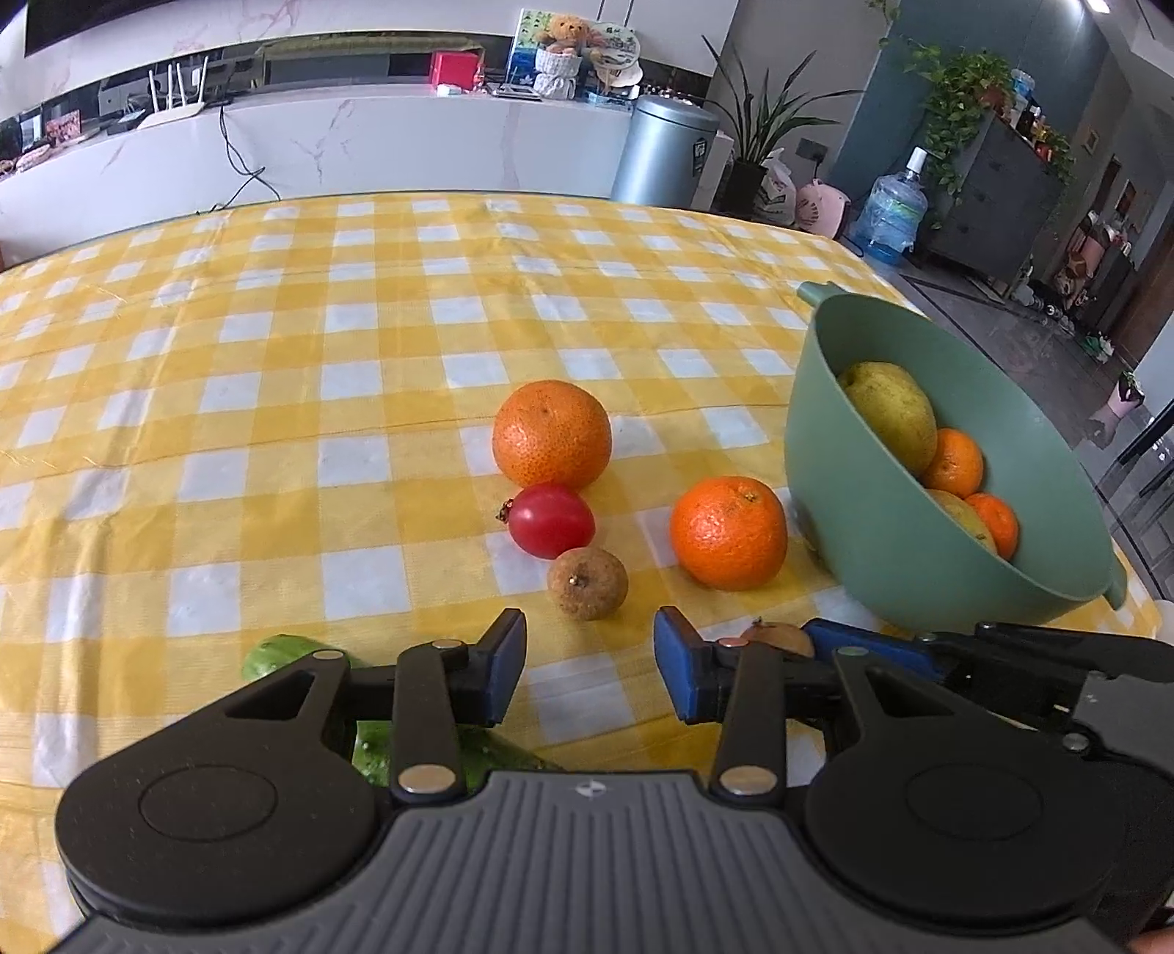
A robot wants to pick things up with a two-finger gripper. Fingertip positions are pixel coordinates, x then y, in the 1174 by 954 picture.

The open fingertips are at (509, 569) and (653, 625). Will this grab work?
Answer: Yes

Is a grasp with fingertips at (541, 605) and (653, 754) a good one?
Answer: No

